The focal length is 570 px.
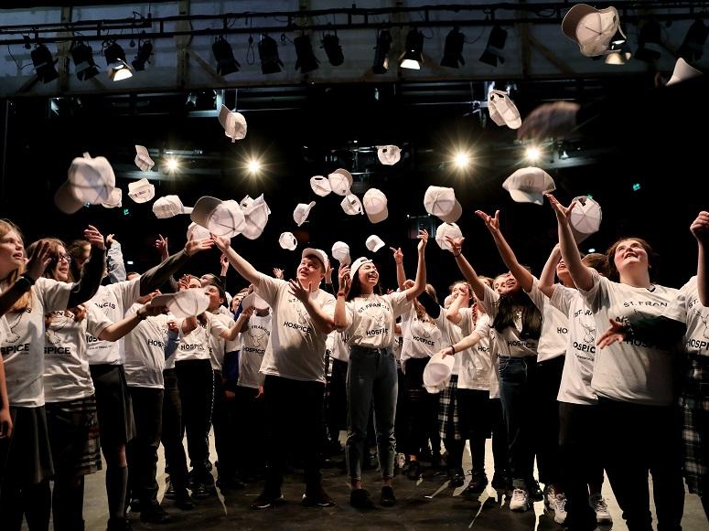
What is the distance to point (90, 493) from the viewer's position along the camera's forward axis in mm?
4319

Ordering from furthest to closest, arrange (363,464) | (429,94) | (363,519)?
1. (429,94)
2. (363,464)
3. (363,519)

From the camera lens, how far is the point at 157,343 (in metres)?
3.91

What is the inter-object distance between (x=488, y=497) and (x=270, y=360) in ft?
6.47

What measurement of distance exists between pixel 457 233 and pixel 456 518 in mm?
1987

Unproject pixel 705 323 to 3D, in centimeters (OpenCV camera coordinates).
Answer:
(158, 26, 255)

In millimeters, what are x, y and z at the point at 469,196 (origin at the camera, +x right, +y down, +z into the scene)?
(2076, -1252, 10252)

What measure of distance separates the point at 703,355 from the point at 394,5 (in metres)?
6.10

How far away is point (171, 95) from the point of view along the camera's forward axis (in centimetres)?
854

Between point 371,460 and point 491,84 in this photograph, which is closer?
point 371,460

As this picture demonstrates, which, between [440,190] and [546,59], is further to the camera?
[546,59]

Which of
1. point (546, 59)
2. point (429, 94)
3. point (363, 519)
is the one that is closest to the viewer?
point (363, 519)

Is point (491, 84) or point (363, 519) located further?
point (491, 84)

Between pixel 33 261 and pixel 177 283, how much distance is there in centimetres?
176

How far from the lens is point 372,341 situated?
4117 mm

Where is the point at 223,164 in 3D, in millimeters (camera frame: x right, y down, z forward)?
(-2371, -1824, 10319)

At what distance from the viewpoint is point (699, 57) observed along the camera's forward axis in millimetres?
6648

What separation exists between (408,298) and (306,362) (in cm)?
94

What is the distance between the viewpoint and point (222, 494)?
4.39 m

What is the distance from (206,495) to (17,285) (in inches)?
110

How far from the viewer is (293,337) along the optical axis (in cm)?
391

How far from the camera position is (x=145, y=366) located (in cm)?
378

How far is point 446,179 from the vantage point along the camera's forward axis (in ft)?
32.2
